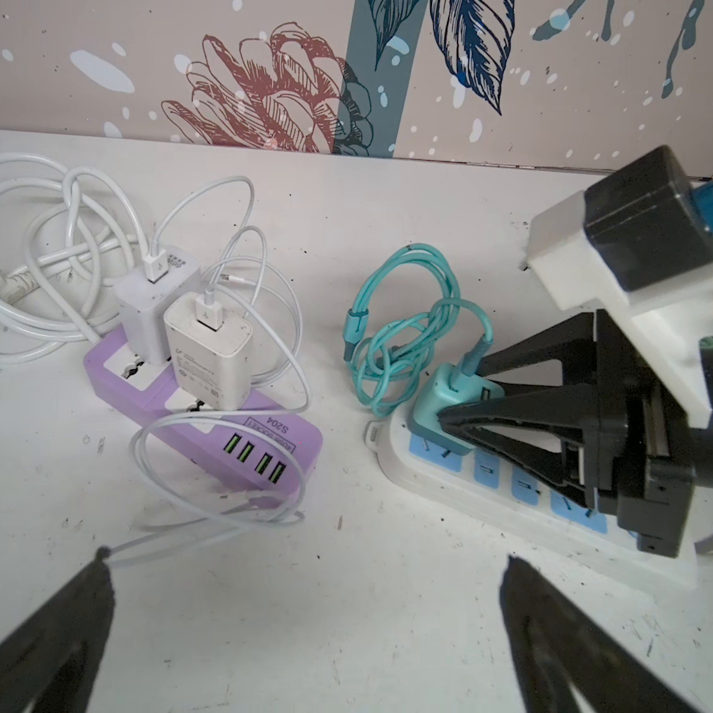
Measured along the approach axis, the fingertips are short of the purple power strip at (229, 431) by 131mm.
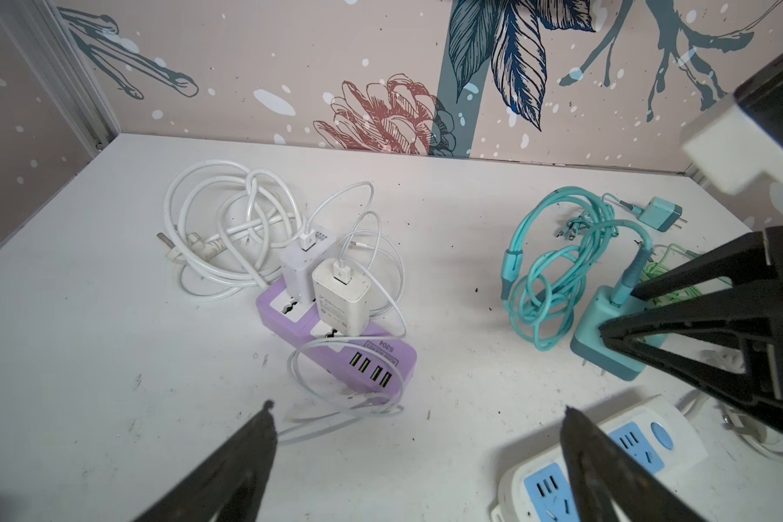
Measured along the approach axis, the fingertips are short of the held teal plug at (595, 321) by 86mm.
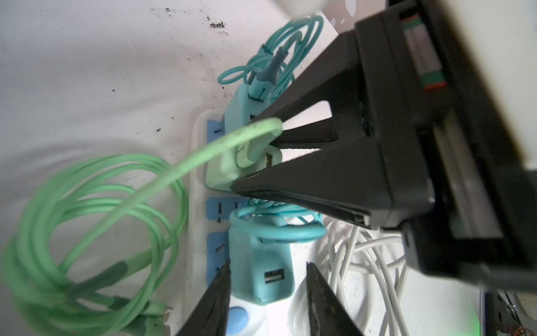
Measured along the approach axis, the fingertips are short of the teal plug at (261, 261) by 9mm.
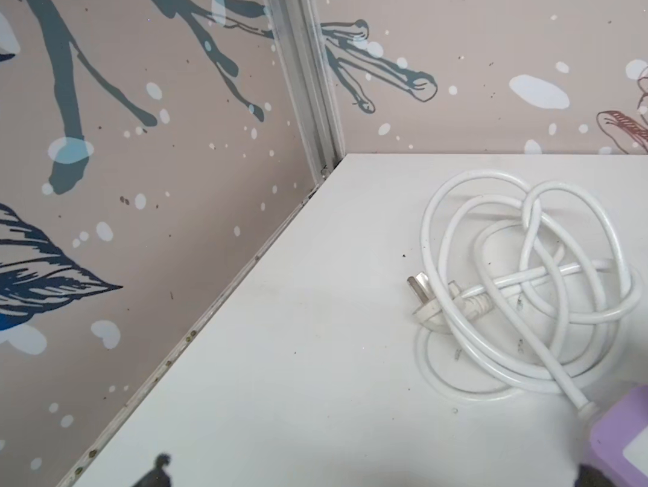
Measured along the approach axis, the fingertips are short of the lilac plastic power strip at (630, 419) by 69mm.
